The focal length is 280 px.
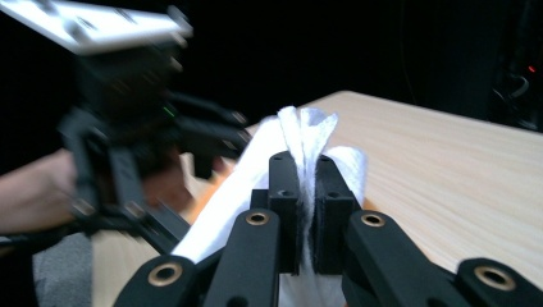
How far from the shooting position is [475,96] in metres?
1.415

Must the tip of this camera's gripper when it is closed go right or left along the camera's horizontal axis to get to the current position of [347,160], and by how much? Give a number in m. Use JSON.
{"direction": "right", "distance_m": 0.020}

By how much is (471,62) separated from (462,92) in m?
0.154

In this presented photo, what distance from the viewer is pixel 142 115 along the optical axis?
18.1 cm

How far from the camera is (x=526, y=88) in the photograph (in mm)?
1434

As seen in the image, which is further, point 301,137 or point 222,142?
point 222,142

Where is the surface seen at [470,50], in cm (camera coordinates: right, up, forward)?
(97.3, 50.2, 134.7)

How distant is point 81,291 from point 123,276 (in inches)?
44.83

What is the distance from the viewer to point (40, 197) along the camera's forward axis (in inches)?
9.20

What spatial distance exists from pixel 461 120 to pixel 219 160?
455mm

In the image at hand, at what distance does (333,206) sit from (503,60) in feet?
6.032

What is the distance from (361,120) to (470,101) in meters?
1.254

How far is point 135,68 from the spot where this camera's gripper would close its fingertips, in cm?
11.9

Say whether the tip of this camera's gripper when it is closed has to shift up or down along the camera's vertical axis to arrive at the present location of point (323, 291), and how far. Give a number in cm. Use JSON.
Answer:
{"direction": "down", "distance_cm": 3.4}

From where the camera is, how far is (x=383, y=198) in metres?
0.343

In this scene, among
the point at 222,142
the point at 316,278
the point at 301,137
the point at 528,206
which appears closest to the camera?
the point at 316,278

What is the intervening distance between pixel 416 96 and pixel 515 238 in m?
1.458

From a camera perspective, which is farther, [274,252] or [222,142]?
[222,142]

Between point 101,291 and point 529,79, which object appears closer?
point 101,291

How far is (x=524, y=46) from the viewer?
1415mm

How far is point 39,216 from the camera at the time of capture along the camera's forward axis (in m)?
0.241

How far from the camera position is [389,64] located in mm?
1344

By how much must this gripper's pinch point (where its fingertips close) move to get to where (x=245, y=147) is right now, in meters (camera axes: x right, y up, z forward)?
(-0.025, 0.010, 0.063)

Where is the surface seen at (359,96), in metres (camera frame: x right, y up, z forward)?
(0.210, 0.135, 0.663)

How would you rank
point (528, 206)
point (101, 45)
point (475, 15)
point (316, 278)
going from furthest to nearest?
point (475, 15) > point (528, 206) > point (101, 45) > point (316, 278)

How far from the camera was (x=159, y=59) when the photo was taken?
17.7cm

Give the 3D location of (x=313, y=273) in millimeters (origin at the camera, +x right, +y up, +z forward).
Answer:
(12, -35, 81)
